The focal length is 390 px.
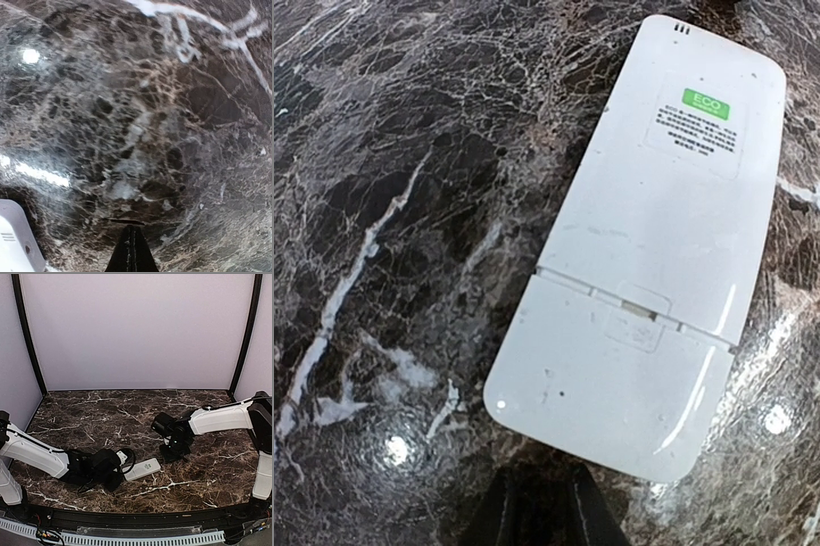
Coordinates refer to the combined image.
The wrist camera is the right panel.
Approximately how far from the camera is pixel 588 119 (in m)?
0.12

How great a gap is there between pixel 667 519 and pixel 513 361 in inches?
2.55

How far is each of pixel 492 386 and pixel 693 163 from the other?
7.7 centimetres

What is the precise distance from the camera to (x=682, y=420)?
0.08m

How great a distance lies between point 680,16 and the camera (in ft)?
0.44

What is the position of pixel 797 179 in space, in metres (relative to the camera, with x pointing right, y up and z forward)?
(0.089, 0.033, 0.116)

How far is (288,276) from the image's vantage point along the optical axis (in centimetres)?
11.1

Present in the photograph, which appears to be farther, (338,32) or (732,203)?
(338,32)

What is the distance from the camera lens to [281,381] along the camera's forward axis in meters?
0.10

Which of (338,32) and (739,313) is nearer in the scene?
(739,313)

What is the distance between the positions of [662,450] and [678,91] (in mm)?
98

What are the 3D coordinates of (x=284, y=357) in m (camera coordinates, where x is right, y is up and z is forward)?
(-0.084, -0.027, 0.104)

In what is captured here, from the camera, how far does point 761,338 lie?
0.10 m

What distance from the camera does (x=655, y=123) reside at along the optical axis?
0.10 meters

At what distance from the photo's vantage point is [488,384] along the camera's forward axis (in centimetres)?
8.7

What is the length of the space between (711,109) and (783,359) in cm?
7.8

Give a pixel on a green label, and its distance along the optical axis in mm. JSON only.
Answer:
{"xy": [705, 104], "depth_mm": 102}

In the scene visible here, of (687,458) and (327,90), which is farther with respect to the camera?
(327,90)
